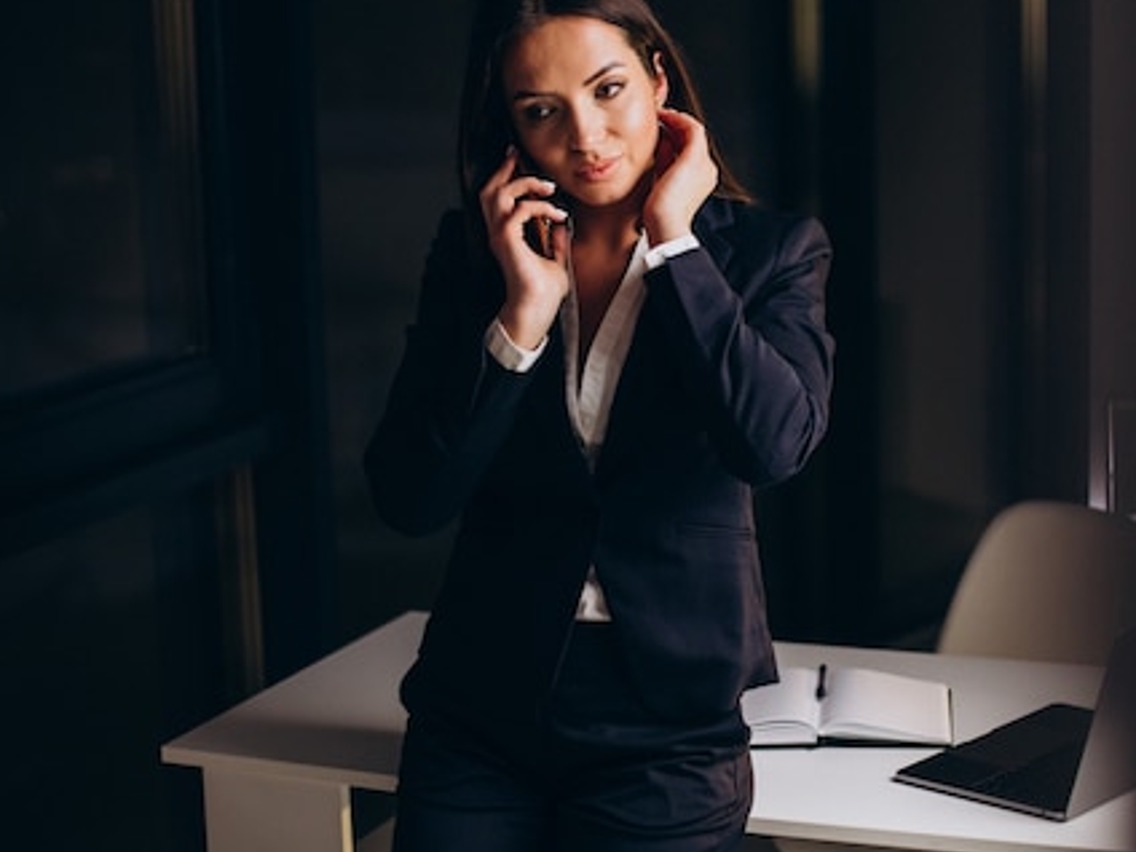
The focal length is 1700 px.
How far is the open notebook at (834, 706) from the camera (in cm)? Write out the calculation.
Edges: (741, 707), (950, 706)
Real span ~ 26.3 cm
Span in the image = sqrt((950 - 741)**2 + (707 - 706)**2) = 209 px
Depth = focal length * real span / span in the image = 1700 * 26.3 / 209 = 213.9 cm
